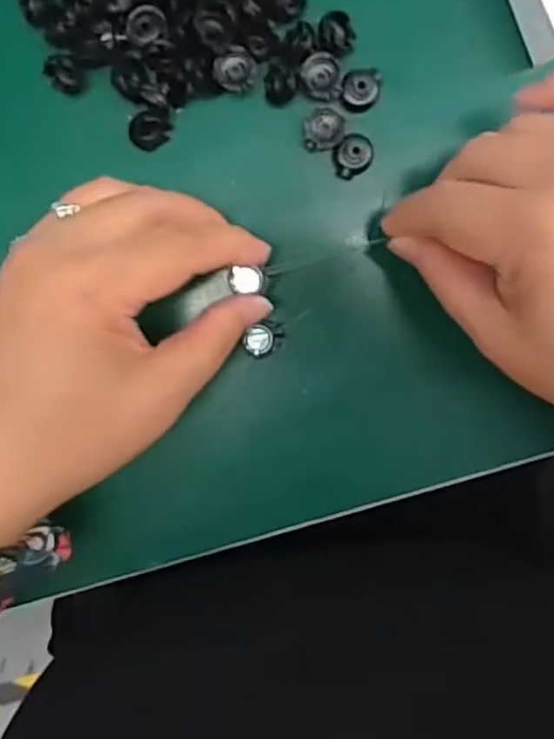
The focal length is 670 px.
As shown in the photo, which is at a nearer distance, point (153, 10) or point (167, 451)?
point (153, 10)

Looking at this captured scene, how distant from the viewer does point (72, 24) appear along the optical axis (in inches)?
9.95

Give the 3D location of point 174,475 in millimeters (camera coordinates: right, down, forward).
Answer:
(-47, 48, 303)

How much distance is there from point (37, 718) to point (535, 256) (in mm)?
247

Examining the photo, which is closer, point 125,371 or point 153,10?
point 125,371

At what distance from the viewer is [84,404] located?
0.21 m

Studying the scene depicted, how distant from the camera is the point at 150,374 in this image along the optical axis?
221 millimetres

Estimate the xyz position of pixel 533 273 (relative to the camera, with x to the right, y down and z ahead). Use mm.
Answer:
(73, -27, 192)

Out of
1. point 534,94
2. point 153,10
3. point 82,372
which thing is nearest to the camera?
point 82,372

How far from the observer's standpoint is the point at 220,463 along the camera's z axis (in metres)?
0.31

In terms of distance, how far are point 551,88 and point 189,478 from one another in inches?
8.37

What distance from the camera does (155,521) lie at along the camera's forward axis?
0.981 feet

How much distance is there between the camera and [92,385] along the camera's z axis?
0.680 feet

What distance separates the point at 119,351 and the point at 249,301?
54mm

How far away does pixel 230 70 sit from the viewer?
0.26m

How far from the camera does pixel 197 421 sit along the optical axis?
0.30 metres

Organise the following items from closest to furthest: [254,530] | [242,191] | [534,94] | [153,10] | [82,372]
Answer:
1. [82,372]
2. [534,94]
3. [153,10]
4. [242,191]
5. [254,530]

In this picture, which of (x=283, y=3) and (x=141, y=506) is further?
(x=141, y=506)

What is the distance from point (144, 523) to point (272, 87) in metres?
0.19

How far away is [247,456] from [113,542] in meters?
0.07

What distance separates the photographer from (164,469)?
30.1 cm

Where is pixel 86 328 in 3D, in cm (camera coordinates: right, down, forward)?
(-5.7, -1.2, 19.7)

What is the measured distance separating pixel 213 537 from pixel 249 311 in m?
0.12
